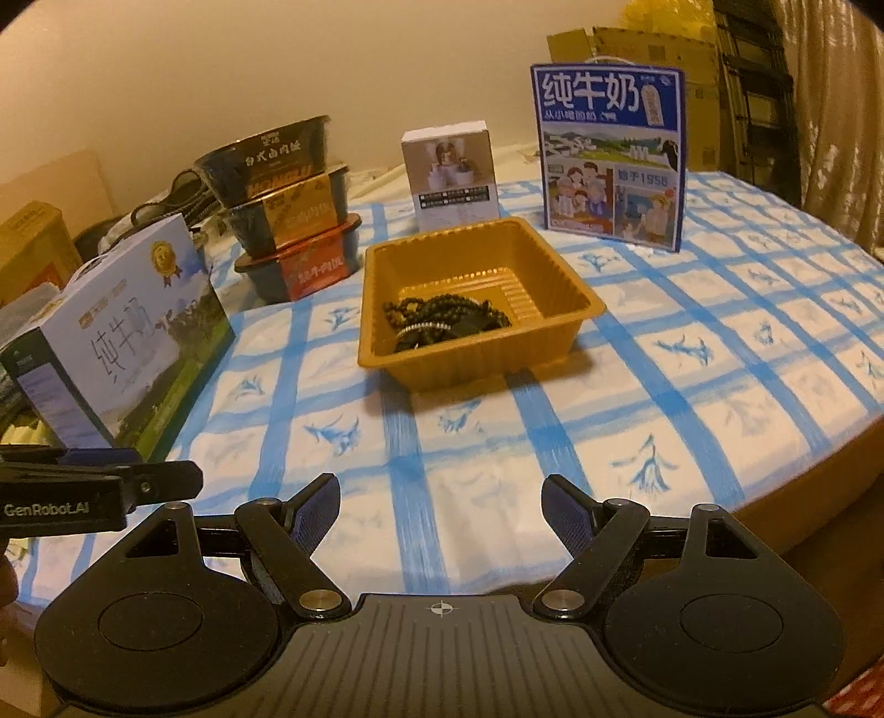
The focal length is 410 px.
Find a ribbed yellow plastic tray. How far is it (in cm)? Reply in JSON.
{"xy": [501, 263], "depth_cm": 54.2}
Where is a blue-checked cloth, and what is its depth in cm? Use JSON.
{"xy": [732, 362], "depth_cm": 33.4}
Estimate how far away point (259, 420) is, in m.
0.389
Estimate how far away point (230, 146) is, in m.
0.418
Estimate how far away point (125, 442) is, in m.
0.313
